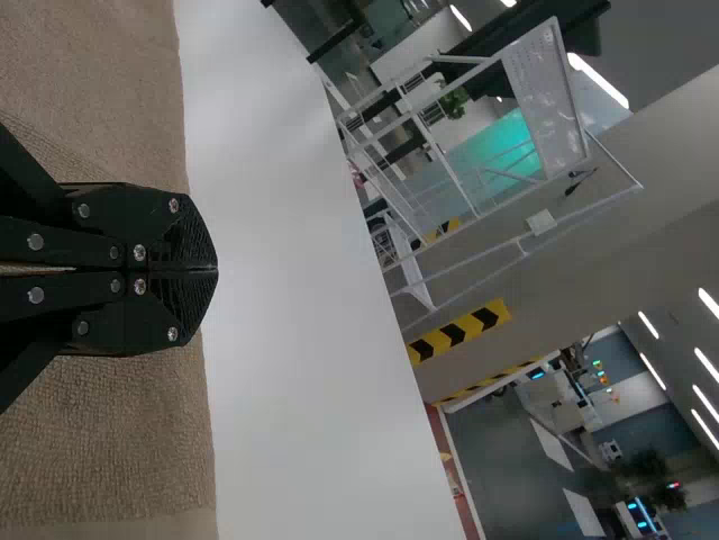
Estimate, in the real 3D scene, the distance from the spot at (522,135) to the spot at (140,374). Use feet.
9.2
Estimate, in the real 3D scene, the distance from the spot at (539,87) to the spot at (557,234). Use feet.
2.9
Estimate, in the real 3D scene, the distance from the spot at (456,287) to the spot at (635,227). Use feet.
2.9
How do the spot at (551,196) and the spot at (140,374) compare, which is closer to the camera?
spot at (140,374)
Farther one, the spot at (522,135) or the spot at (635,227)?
spot at (522,135)
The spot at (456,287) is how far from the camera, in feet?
7.9
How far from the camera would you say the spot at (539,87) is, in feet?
5.2
